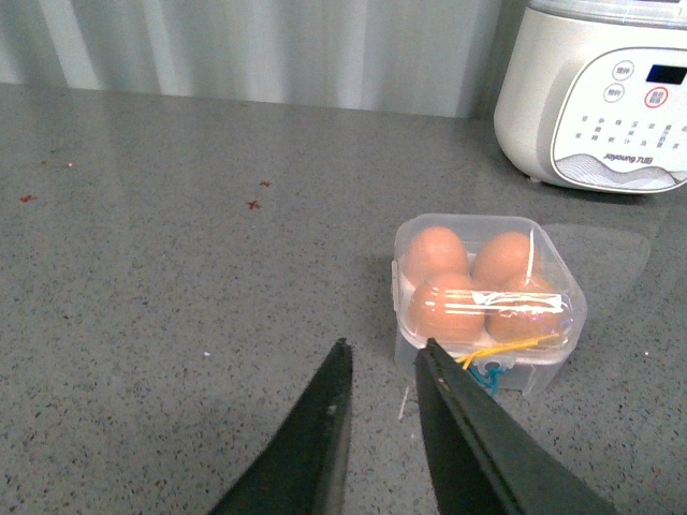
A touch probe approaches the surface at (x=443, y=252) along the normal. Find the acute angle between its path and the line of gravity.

26°

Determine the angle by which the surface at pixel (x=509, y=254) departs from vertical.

62°

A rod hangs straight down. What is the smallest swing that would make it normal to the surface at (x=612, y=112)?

89°

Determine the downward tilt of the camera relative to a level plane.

35°

